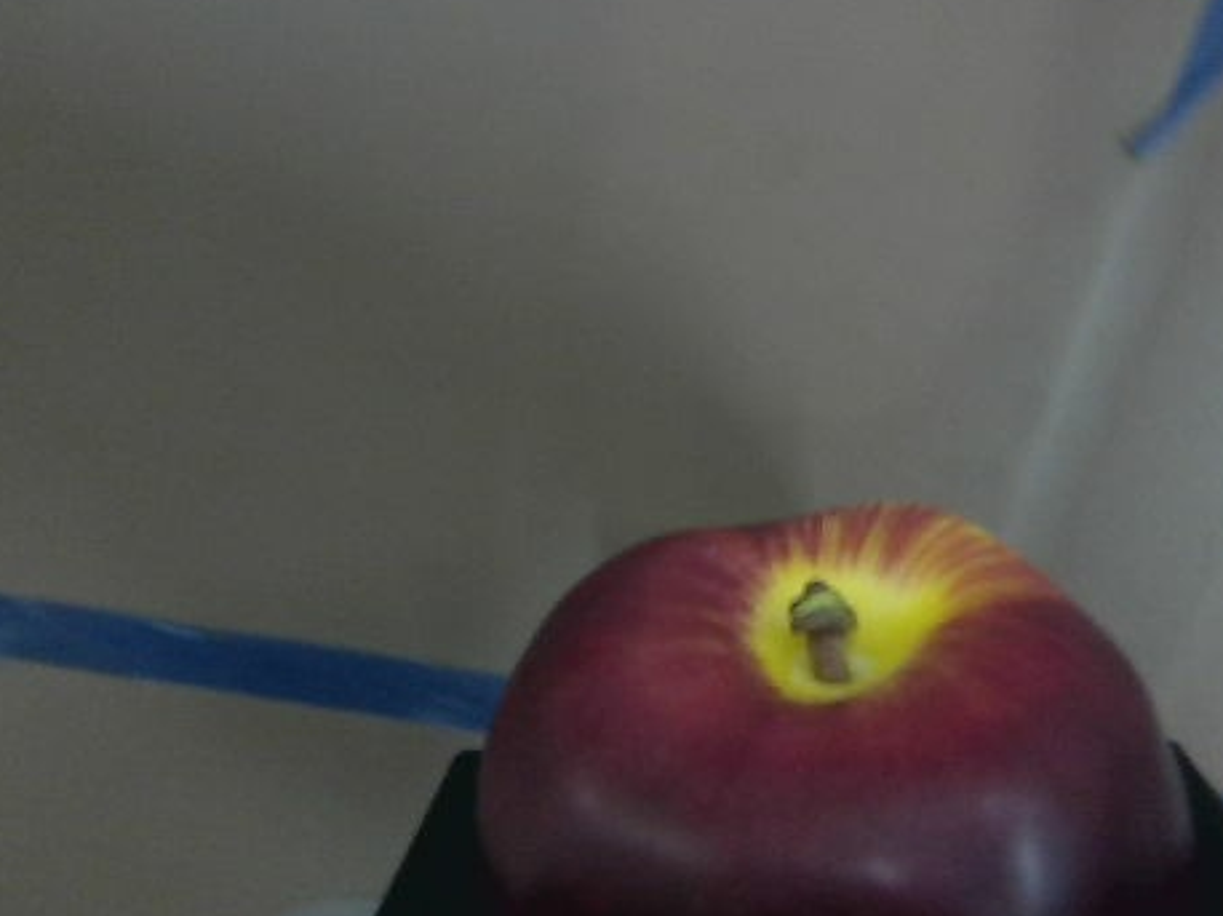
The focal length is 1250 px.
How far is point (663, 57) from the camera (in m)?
0.156
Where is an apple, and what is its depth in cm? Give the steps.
Position in the image: (823, 746)
Opposite edges: (487, 745), (1165, 745)
Size in the image = 1165 - 487 = 678 px
Actual size ≈ 7.3 cm
Distance from the camera = focal length · actual size / size in the image = 1250 · 7.3 / 678 = 13.5 cm
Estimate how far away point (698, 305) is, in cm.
16.8
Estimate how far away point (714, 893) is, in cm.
11.7
